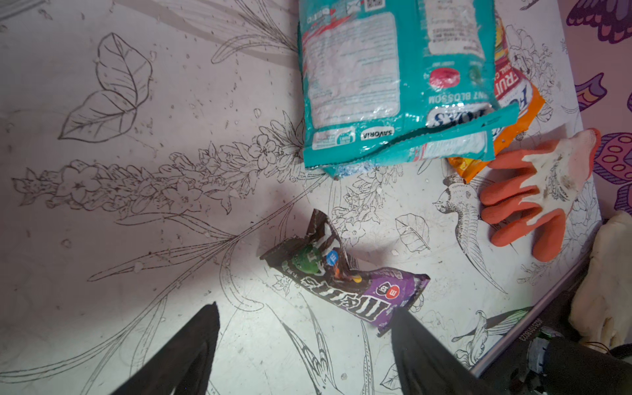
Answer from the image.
Would the camera flash's light be stronger by the time it reached the green packet at [398, 70] than at the orange rubber glove at [554, 168]?
=> yes
Suppose the green packet at [398, 70] leans over sideways onto the orange rubber glove at [554, 168]. Which side of the green packet at [398, 70] should be propped, right or left, camera's view?
=> right
If the camera focused exactly on the orange rubber glove at [554, 168], would the green packet at [398, 70] be blurred because it lies behind the focus or in front of the focus?
=> in front of the focus
If the orange rubber glove at [554, 168] were shoved sideways into the green packet at [398, 70], which side of the orange rubber glove at [554, 168] would take the hit, right or left, as the camera sees it?
=> left
When a scanner sweeps this picture from top to bottom, does it reach the green packet at [398, 70] later than the orange rubber glove at [554, 168]?
=> no
